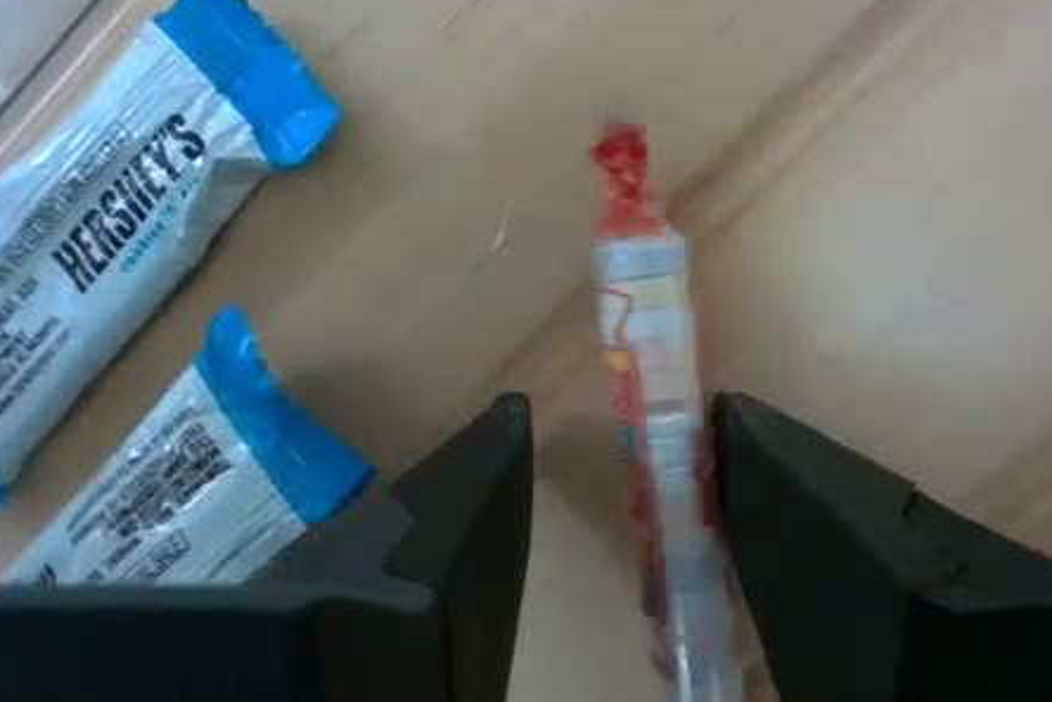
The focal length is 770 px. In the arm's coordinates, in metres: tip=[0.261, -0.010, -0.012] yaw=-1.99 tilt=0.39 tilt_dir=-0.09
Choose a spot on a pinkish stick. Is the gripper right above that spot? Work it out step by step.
Pinkish stick: pixel (650, 392)
Spot straight below the gripper: (629, 425)
Offset right in the image ~ 0.003 m
Offset up in the image ~ 0.007 m
Image right, in the arm's axes = (cos(yaw), sin(yaw)) = (cos(-1.99), sin(-1.99)) = (-0.407, -0.913)
Image up, in the arm's axes = (-sin(yaw), cos(yaw)) = (0.913, -0.407)
Move = offset right * image right + offset up * image up = 0.003 * (-0.407, -0.913) + 0.007 * (0.913, -0.407) = (0.005, -0.006) m
New position = tip + move = (0.261, -0.010) + (0.005, -0.006) = (0.266, -0.016) m
Distance to move = sqrt(0.005**2 + (-0.006)**2) = 0.008 m
Lined up (within 0.02 m)? 0.008 < 0.02, so yes
